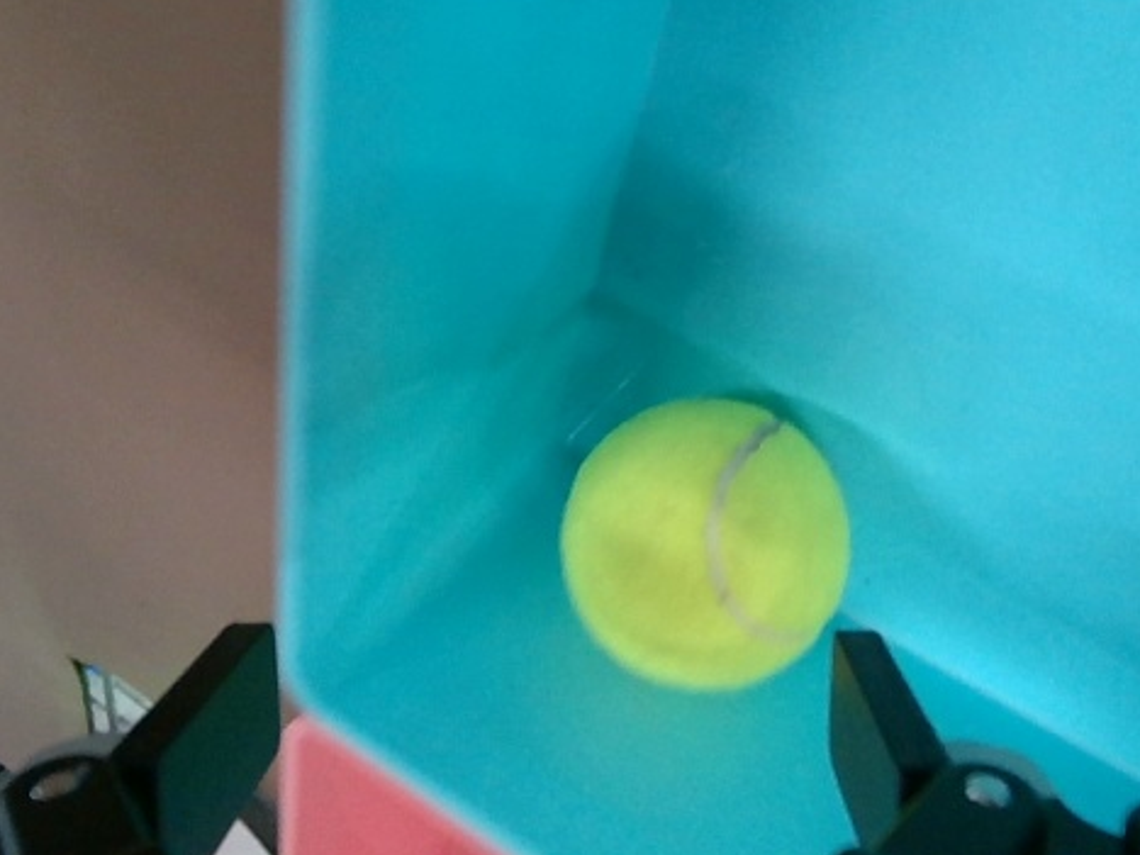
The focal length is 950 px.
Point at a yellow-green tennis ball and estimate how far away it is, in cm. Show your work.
Pixel: (707, 534)
Edge pixels: (705, 400), (705, 688)
Size in pixels = 688 - 400 = 288 px
True size ≈ 6.3 cm
Depth = focal length × true size / size in pixels = 950 × 6.3 / 288 = 20.8 cm
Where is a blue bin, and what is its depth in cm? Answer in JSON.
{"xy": [919, 84], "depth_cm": 18.0}
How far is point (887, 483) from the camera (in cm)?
22.6
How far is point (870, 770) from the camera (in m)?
0.12
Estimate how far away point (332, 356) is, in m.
0.16
